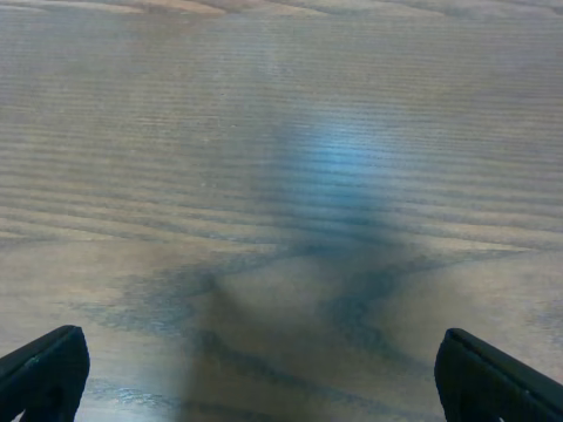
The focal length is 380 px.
The z-distance from the camera to the spot at (167,201) is 21.1 centimeters.
The direct distance between the spot at (431,252) and the spot at (531,308) works out to 5.3 centimeters.
The spot at (431,252) lies at roughly 20.4 centimeters from the camera.
As for the spot at (222,319) and the spot at (536,208), the farther away is the spot at (536,208).
The distance between the lens and the spot at (531,308) is 19.3 centimeters.
The direct distance between the spot at (536,208) and the spot at (270,208) works out to 14.7 centimeters.
The spot at (543,347) has a depth from the camera of 18.6 centimeters.
The spot at (270,208) appears at a camera distance of 21.1 centimeters.
